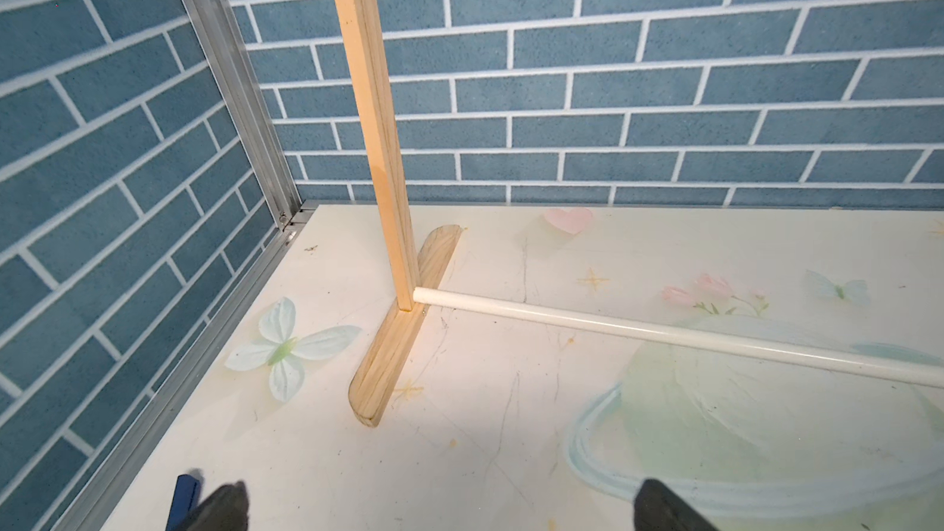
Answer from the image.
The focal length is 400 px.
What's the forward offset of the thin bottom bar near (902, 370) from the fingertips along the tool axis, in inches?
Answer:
6.0
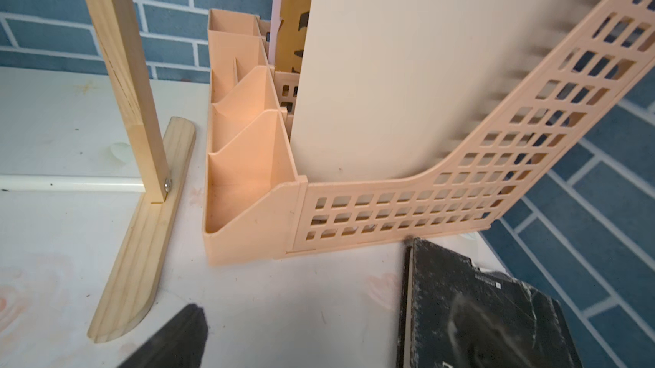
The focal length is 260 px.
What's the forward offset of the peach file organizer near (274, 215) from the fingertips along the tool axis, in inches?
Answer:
3.8
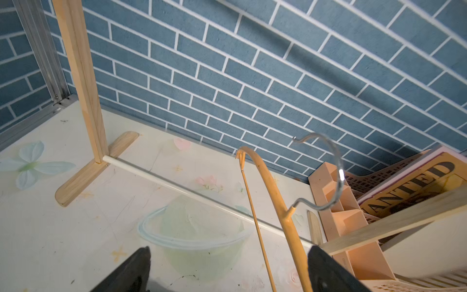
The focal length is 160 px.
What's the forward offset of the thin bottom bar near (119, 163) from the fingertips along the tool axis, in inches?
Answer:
10.7
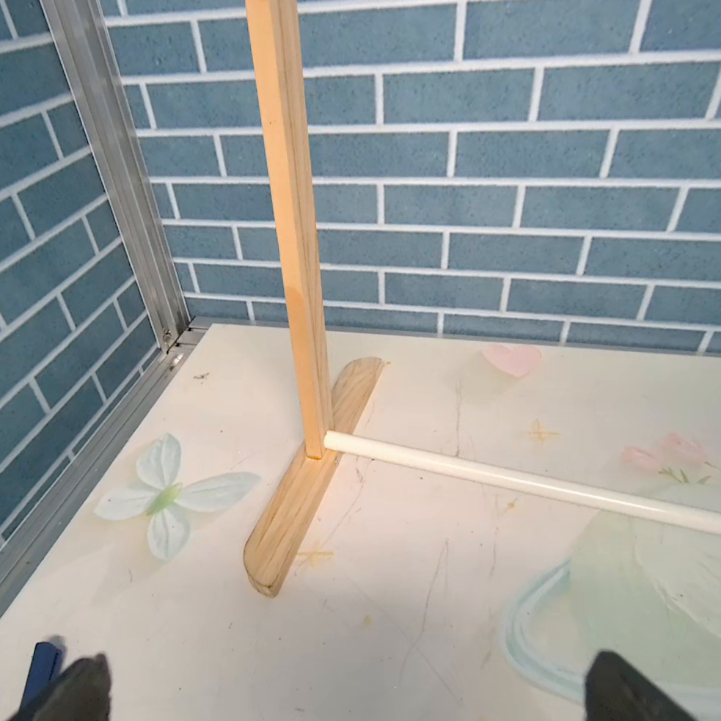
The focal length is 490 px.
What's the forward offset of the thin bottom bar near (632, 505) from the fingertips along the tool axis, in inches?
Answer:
7.7
